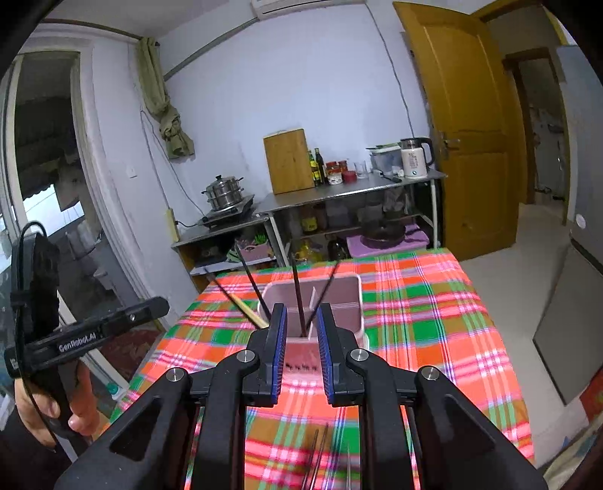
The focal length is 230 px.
Operator: Estimate the true distance between the spot at [253, 186] and the spot at [306, 424].
A: 1.01 metres
B: 1.72 metres
Robot: B
Operator: Is it the case that the spot at [306, 424] is closer to the camera than the spot at [202, 220]?
A: No
B: Yes
Robot: B
Operator: Given 0.9 metres, is the spot at [253, 186] nearer the camera than that?
A: No
B: Yes
Robot: A
